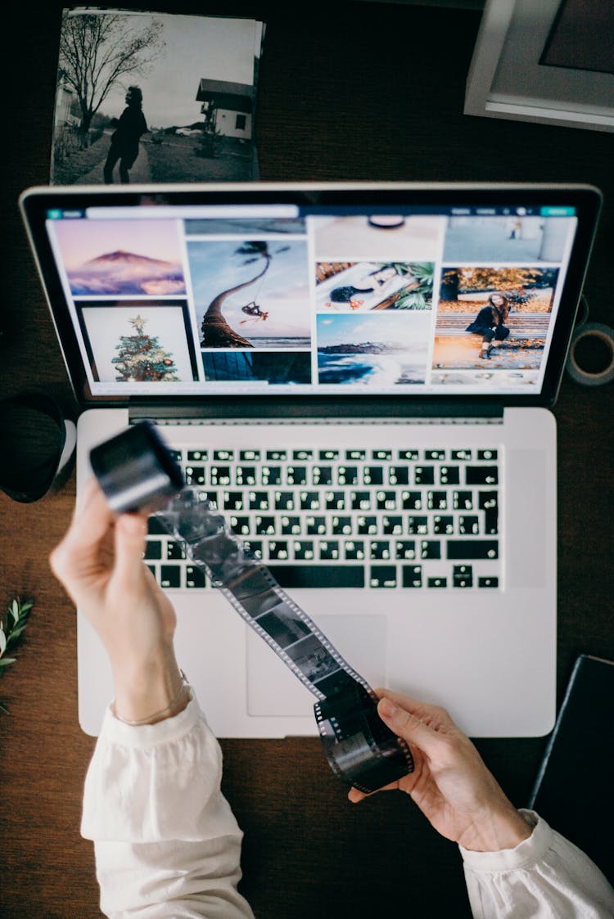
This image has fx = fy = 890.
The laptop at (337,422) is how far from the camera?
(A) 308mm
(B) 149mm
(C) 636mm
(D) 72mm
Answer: (C)
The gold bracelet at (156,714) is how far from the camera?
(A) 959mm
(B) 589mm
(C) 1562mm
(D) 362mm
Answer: (B)
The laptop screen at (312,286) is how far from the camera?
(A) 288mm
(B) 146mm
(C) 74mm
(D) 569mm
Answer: (D)
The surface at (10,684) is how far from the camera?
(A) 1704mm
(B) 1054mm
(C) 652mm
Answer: (C)
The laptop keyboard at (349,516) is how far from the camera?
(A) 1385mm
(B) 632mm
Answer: (B)
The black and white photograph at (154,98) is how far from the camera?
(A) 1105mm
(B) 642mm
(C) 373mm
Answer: (B)
